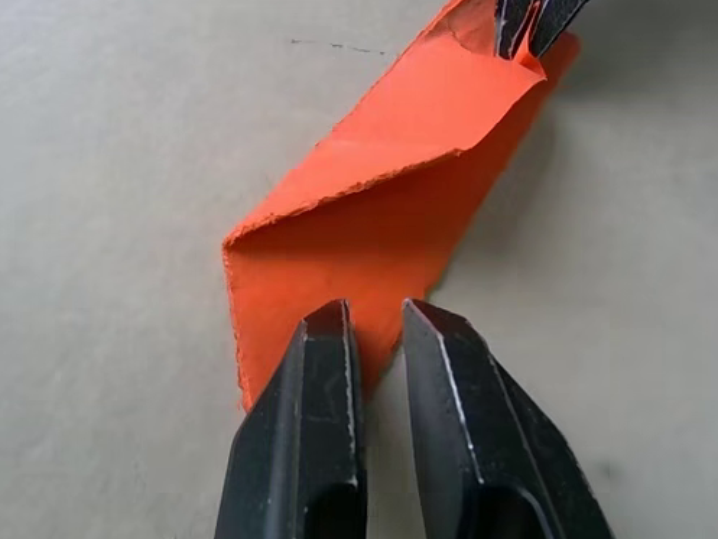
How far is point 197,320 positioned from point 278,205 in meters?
0.03

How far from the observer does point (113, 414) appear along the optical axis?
0.313 feet

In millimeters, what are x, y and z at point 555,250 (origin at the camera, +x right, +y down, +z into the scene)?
(42, -4, 125)

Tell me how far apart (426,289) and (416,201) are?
0.02m

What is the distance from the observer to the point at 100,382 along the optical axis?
0.321 feet

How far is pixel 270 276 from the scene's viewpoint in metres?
0.11

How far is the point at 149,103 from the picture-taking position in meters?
0.13

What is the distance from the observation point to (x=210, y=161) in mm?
124

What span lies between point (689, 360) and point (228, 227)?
9.7 centimetres

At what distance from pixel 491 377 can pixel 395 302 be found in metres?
0.04

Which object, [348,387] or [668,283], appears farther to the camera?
[668,283]

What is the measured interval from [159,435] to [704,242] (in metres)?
0.12

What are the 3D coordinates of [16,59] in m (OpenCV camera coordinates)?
(-0.082, -0.050, 0.132)

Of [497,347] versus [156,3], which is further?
[156,3]

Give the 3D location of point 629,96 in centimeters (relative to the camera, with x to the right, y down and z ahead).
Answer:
(7.1, -4.5, 15.2)

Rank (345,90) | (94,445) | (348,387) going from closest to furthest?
(348,387), (94,445), (345,90)

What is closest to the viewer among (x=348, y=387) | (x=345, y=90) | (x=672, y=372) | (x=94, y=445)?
(x=348, y=387)

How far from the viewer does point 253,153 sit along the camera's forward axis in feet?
0.42

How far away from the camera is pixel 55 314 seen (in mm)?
103

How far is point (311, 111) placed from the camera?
135 mm

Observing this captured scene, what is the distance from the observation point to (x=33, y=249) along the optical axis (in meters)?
0.11

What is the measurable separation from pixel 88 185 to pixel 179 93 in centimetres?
3.2

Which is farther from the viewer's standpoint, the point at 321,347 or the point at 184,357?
the point at 184,357
